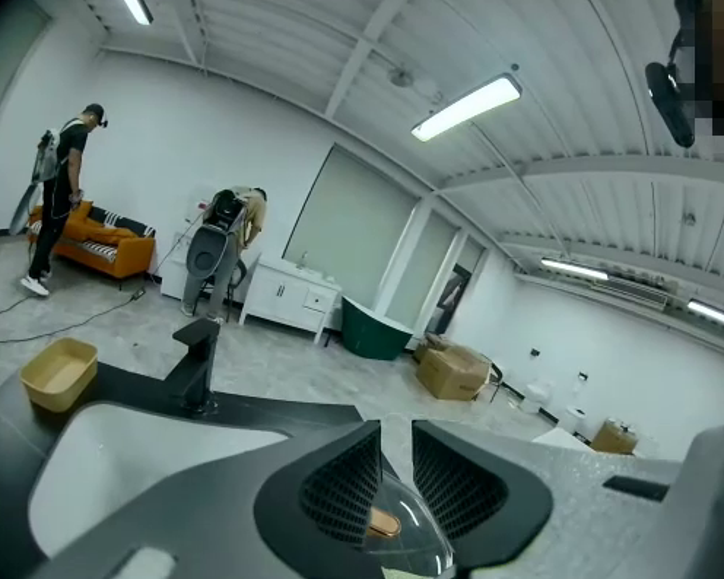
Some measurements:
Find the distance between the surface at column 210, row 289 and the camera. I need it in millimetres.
Approximately 2699 millimetres
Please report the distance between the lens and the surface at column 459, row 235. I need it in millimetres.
Approximately 3826 millimetres
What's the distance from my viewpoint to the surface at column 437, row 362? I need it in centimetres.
Approximately 269.4 centimetres
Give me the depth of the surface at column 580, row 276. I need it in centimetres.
Approximately 315.9 centimetres
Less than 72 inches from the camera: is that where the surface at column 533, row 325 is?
No
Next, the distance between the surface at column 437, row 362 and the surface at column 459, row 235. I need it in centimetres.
Approximately 244.2 centimetres
